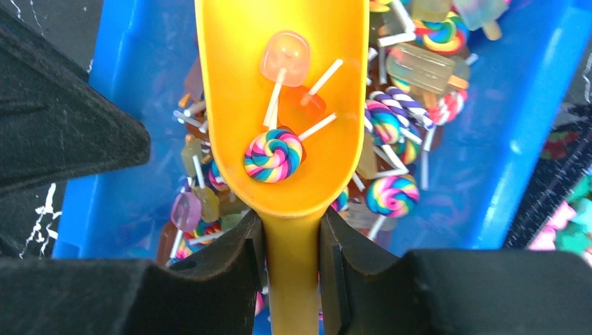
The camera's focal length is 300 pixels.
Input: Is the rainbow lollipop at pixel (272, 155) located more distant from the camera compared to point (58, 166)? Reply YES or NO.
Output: YES
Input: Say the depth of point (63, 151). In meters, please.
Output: 0.089 m
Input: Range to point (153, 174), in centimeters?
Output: 14.6 cm
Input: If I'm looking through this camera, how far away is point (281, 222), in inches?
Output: 4.6 in
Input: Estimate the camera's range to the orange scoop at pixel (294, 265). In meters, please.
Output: 0.123 m
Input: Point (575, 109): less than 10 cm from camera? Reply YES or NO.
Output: NO
